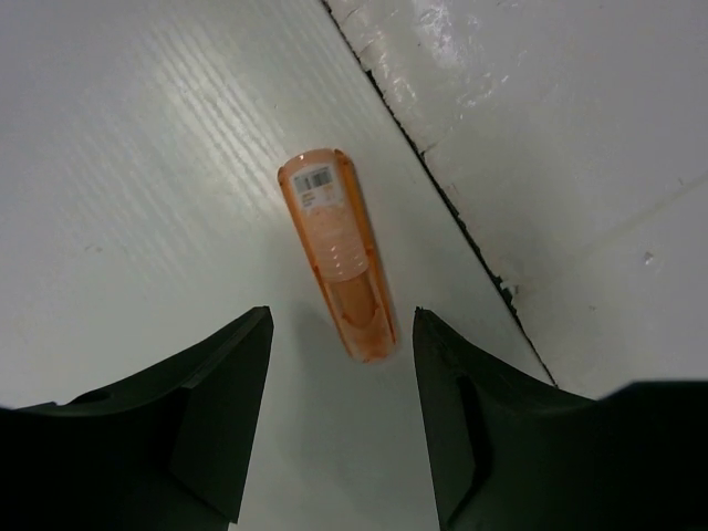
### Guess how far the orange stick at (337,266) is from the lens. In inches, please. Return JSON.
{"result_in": 6.4}

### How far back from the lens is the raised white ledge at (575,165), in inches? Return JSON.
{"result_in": 6.4}

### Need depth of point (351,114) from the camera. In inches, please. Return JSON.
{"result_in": 6.4}

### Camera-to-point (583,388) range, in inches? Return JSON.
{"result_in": 7.1}

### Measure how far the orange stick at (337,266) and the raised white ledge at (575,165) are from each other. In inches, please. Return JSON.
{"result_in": 3.9}

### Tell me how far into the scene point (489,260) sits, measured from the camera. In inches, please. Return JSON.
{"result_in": 6.7}

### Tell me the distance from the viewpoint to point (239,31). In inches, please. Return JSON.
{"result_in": 6.2}

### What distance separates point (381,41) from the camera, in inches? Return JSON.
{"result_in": 6.1}

